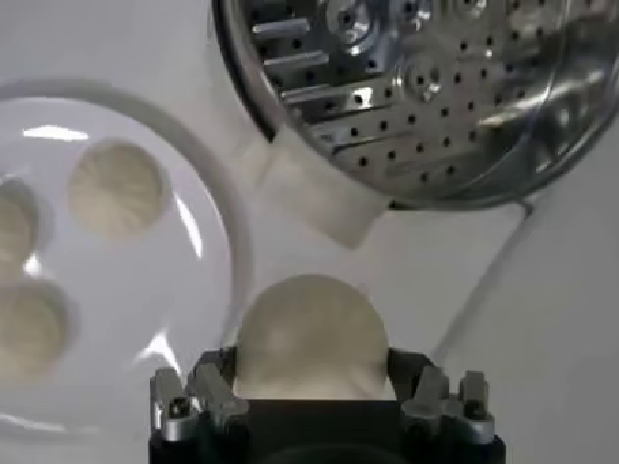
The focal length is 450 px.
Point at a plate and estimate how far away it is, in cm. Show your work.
Location: (147, 287)
Endpoints: (36, 98), (48, 435)
Size in the image = sqrt((48 - 36)^2 + (435 - 98)^2) = 337 px
Real size ≈ 33.9 cm
Depth = focal length * real size / size in the image = 450 * 33.9 / 337 = 45.3 cm
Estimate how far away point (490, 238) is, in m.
0.569
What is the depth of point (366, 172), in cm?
36.1
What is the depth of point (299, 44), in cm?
33.3
